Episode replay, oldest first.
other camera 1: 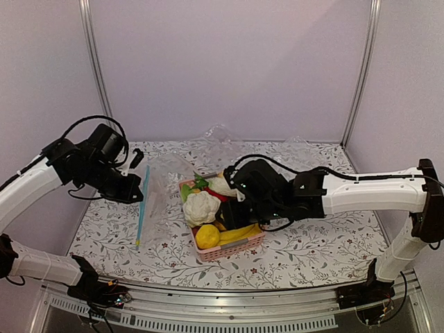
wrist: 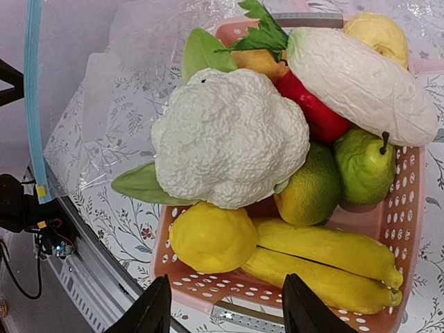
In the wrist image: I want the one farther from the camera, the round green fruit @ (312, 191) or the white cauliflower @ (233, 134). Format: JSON {"value": "round green fruit"}
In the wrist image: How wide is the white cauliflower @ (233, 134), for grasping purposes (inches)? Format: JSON {"value_in": 4.3}
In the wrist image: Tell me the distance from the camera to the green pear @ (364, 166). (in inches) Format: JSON {"value_in": 6.0}
